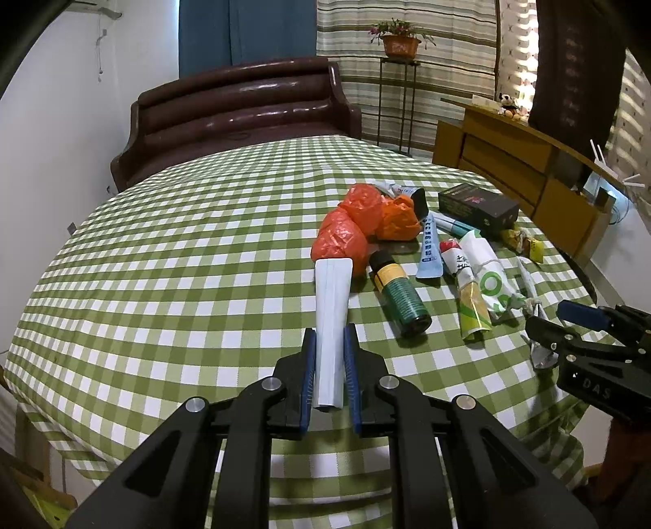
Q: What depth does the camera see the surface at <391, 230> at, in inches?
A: 8.2 inches
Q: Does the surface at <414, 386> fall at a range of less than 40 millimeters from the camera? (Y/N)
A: N
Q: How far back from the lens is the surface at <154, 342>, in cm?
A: 15.2 centimeters
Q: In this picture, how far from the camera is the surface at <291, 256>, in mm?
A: 223 millimeters
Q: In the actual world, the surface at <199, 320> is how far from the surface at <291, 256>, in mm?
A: 98 millimeters
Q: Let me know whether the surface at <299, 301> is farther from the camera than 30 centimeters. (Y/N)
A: N
